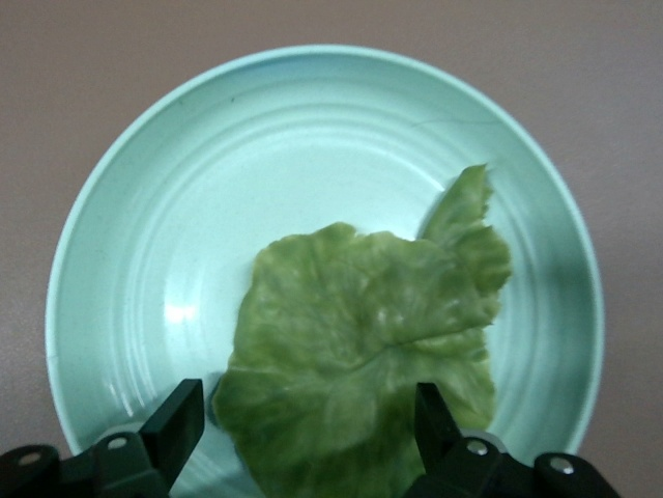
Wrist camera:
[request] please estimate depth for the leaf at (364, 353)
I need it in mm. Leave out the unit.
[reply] 151
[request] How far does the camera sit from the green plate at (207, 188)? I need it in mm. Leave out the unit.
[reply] 161
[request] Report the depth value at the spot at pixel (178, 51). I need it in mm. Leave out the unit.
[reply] 179
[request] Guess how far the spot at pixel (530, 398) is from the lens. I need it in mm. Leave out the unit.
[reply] 155
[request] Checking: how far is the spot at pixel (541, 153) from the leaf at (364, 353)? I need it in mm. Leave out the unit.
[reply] 106
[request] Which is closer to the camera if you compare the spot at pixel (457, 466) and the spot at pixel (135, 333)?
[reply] spot at pixel (457, 466)
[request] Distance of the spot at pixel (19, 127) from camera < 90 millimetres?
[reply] no
